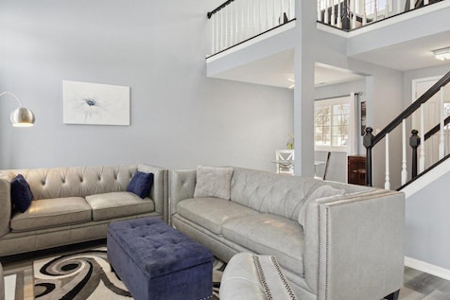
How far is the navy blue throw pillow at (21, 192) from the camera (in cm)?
298.6
